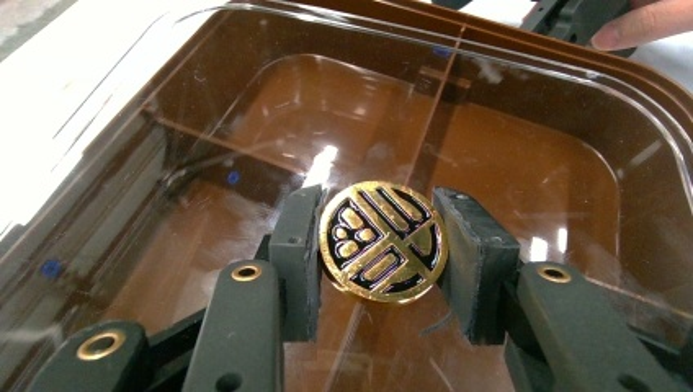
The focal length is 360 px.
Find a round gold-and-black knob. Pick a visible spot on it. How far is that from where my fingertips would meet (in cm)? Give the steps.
Where the fingertips would meet: at (376, 219), depth ~ 11.4 cm
Round gold-and-black knob: at (384, 244), depth ~ 8.8 cm
Ahead = object depth - fingertip depth = 8.8 - 11.4 = -2.6 cm
Right of the fingertips ~ 0.0 cm
Down from the fingertips ~ 0.4 cm
Straight-line distance = sqrt(ahead**2 + right**2 + down**2) = sqrt((-2.6)**2 + 0.0**2 + 0.4**2) = 2.6 cm
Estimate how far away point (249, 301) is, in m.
0.063
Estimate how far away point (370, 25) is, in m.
0.222
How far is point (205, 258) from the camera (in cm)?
18.4
